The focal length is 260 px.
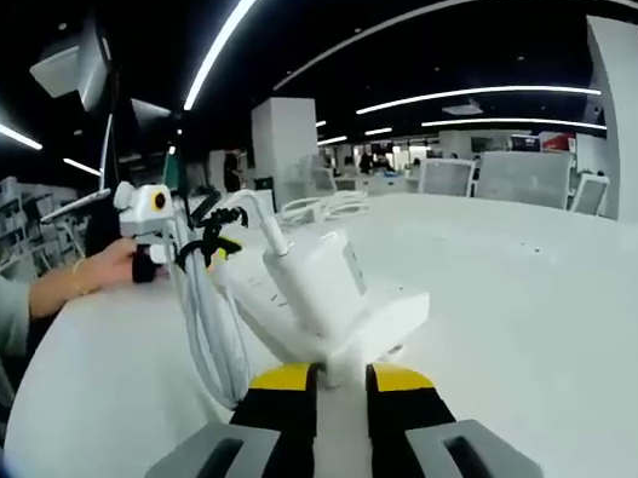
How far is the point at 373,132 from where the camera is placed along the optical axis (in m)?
4.877

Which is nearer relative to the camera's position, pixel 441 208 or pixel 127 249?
pixel 127 249

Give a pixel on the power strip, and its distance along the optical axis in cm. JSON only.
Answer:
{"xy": [388, 316], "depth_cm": 13.2}

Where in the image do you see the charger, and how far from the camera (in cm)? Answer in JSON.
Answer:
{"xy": [315, 282], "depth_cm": 11.7}

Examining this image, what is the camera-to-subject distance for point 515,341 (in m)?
0.122

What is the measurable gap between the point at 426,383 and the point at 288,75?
463.5 centimetres

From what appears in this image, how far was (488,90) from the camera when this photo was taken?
10.161 ft

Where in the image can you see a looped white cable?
(206,322)

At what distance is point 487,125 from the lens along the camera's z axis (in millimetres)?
3768

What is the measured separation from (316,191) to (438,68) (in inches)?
111.30

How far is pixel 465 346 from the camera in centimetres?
13.2

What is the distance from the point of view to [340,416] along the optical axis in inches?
3.91

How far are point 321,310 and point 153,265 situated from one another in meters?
0.288

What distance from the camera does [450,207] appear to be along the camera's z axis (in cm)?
64.9

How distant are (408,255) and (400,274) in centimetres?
6.0

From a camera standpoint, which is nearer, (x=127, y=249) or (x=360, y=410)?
(x=360, y=410)

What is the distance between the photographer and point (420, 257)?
298mm

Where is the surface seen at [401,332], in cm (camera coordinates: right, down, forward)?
(4.8, 5.5, 14.0)

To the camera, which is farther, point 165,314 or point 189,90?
point 189,90

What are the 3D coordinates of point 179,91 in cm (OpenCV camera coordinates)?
(-241.4, -252.0, 337.0)
